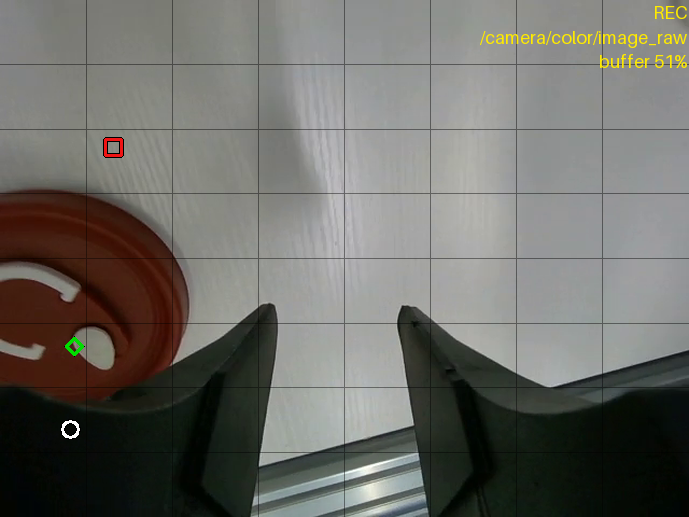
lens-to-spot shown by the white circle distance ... 4.3 cm
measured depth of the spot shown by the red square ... 18.2 cm
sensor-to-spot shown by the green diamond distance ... 19.5 cm
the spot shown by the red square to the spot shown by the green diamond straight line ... 9.4 cm
